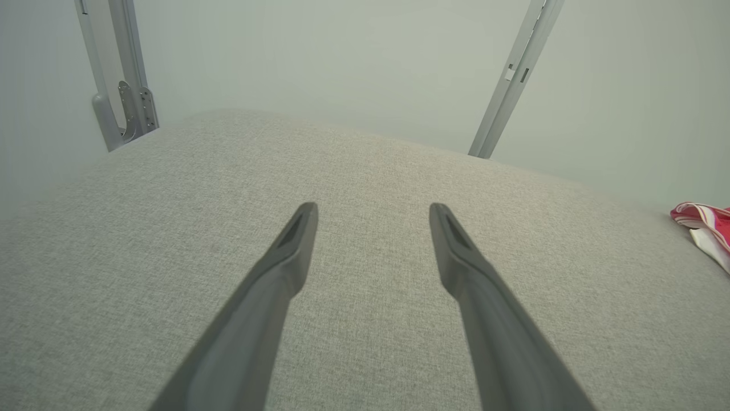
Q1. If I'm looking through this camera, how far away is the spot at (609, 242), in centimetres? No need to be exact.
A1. 32

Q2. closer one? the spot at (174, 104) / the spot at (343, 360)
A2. spot at (343, 360)

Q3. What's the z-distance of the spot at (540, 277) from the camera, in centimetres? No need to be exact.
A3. 25

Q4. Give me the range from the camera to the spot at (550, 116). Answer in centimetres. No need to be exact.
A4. 75

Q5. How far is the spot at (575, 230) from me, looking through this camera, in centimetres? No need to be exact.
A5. 33

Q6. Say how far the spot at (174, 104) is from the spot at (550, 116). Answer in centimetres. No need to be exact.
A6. 108

